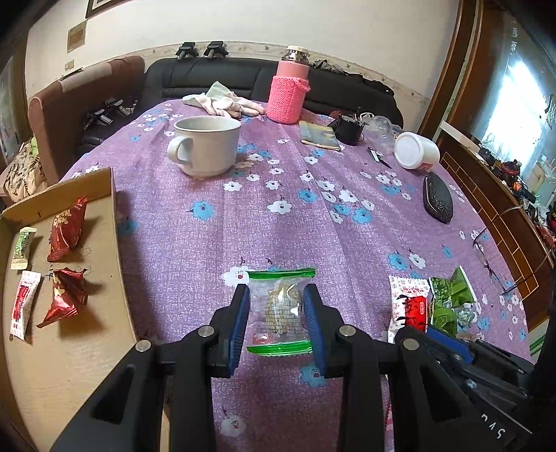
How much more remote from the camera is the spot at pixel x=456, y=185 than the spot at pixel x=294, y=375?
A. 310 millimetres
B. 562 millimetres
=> A.
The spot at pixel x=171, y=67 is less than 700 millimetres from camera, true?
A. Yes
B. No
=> B.
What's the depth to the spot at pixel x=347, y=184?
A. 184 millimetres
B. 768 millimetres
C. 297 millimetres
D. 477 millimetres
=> C.
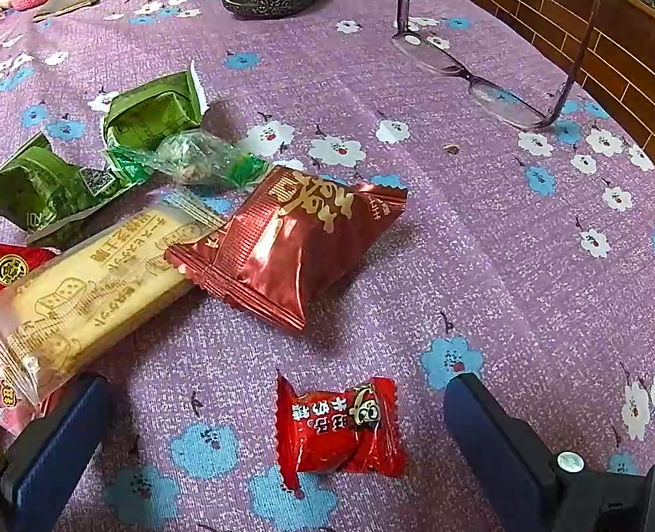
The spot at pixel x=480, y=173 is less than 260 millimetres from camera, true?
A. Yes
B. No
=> A.
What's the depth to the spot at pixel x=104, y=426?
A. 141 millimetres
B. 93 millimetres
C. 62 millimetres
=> B.
